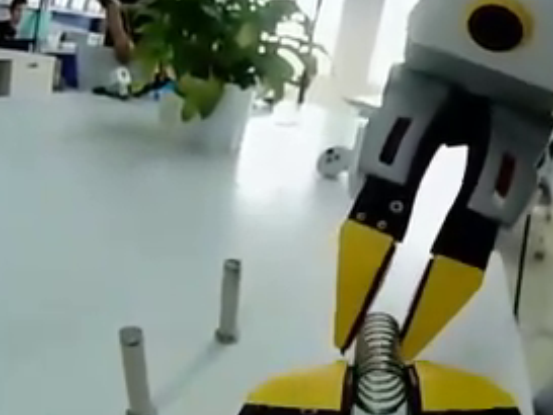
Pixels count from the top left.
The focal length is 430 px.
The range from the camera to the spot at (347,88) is 490.7 cm.
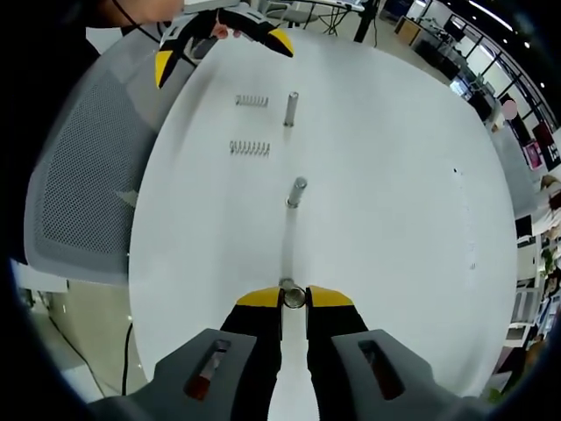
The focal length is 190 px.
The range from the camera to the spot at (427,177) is 26.2 cm.
